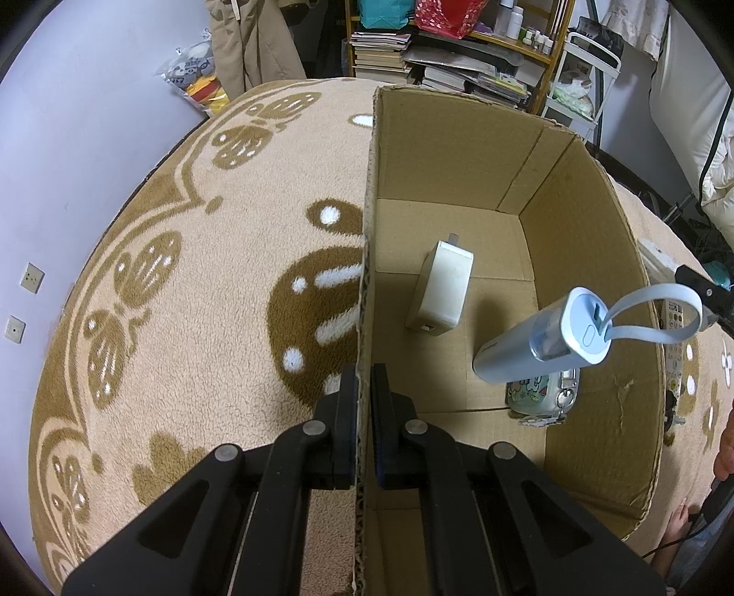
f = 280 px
### Depth to the white charger at [443, 294], please.
around 0.154 meters

### How far from the camera would you say the cardboard box at [592, 257] is?
around 0.133 meters

### How far into the scene is the pale blue bottle at [537, 344], counting from the camera?
around 0.102 meters

### Which of the surface at [580, 257] and the surface at [530, 276] is the camera farther from?
the surface at [530, 276]

### The surface at [282, 91] vs the surface at [550, 229]: is the first one farther from the camera?
yes

